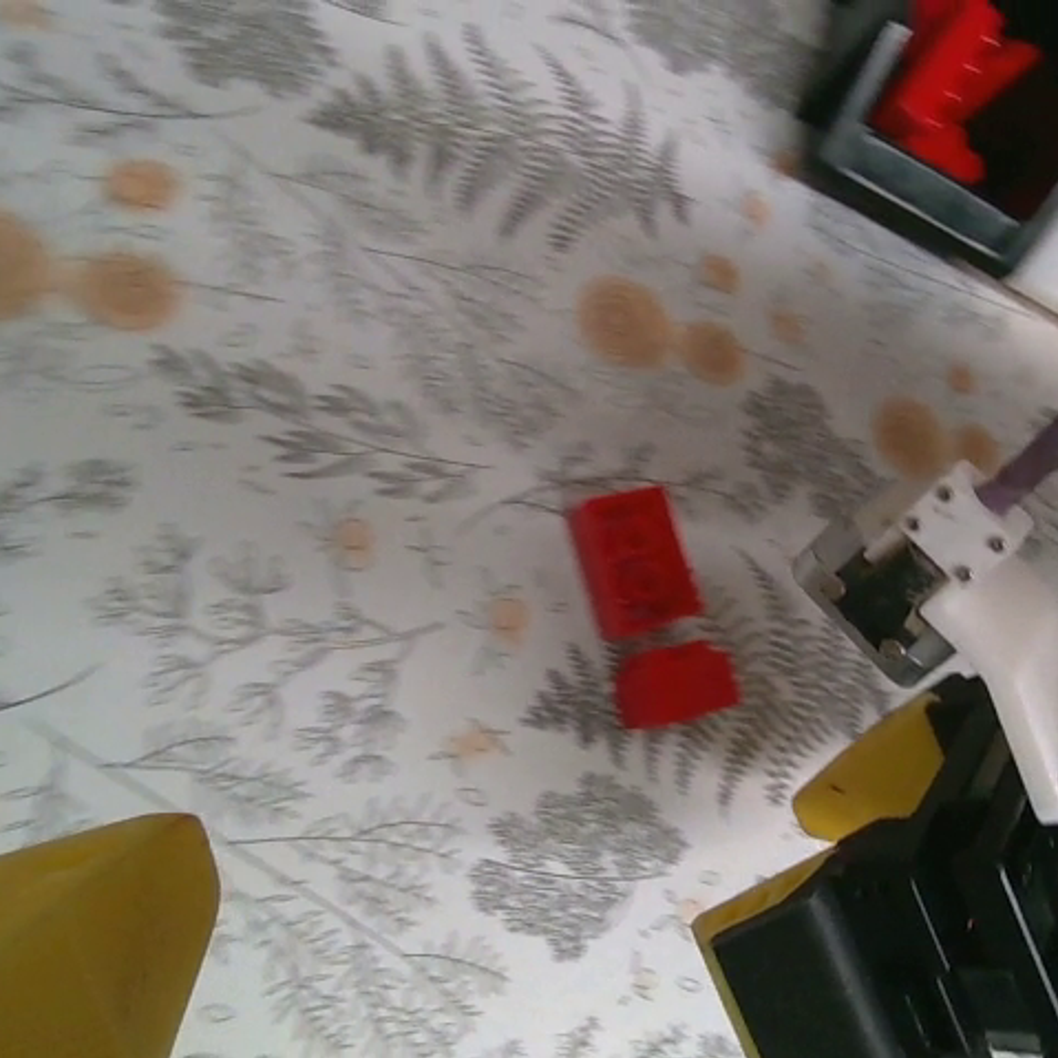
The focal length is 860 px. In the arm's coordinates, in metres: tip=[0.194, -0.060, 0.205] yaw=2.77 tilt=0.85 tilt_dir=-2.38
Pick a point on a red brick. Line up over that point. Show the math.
Red brick: at (630, 557)
Spot straight below the gripper: (364, 819)
Error right in the picture ≈ 0.081 m
Error up in the picture ≈ 0.085 m
Picture right, in the arm's axes = (cos(yaw), sin(yaw)) = (cos(2.77), sin(2.77)) = (-0.932, 0.363)
Picture up, in the arm's axes = (-sin(yaw), cos(yaw)) = (-0.363, -0.932)
Move = error right × picture right + error up × picture up = 0.081 × (-0.932, 0.363) + 0.085 × (-0.363, -0.932) = (-0.106, -0.050) m
Target = tip + move = (0.194, -0.060) + (-0.106, -0.050) = (0.088, -0.110) m
Length of the move = √((-0.106)² + (-0.050)²) = 0.117 m
Lined up before moving (within 0.02 m)? 0.117 ≥ 0.02, so no
